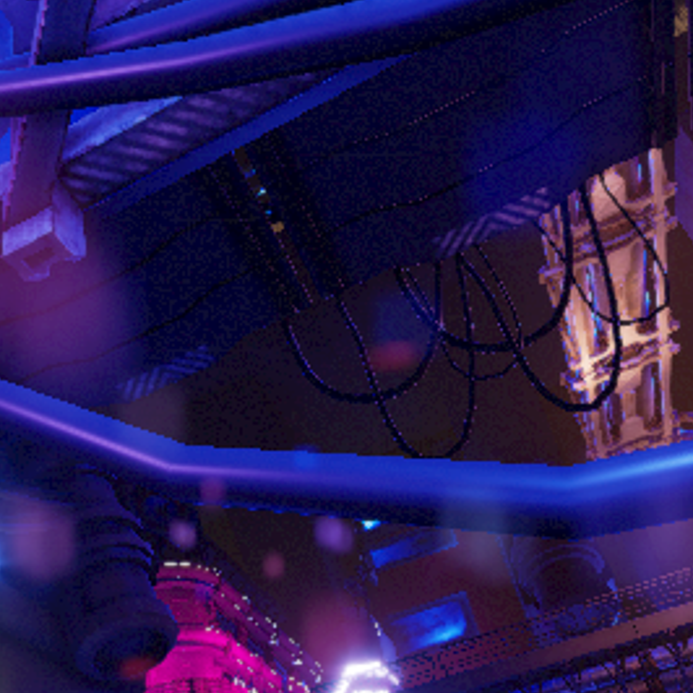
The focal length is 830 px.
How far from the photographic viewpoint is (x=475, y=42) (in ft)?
28.8

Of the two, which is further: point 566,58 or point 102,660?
point 102,660

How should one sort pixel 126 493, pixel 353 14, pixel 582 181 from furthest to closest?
pixel 126 493, pixel 582 181, pixel 353 14

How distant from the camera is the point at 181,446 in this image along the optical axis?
5.97 ft

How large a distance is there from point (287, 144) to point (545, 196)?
3041 mm

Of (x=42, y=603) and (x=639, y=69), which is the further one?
(x=42, y=603)

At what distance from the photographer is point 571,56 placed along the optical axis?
30.0 ft

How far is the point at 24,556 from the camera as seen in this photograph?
19520 millimetres

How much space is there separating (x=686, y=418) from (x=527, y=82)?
84.5ft

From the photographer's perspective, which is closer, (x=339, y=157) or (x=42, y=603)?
(x=339, y=157)

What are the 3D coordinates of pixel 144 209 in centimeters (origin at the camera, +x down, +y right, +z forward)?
(-134, -215, 904)

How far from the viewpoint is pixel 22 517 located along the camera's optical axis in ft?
61.1

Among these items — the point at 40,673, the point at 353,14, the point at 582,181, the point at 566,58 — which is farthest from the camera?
the point at 40,673

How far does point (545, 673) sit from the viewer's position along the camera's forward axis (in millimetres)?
29355

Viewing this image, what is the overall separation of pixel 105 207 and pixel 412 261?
7408 mm

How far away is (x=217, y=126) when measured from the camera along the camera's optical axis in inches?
120

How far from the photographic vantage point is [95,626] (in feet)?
58.8

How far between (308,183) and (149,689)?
42.6 meters

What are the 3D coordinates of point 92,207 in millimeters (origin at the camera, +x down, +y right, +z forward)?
(-475, -930, 3108)

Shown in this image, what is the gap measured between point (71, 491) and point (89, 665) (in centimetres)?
496

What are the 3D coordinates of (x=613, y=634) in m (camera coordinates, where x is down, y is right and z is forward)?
(10.09, 9.19, 28.62)

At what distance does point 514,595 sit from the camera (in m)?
78.4

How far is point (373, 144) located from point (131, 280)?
9.73ft
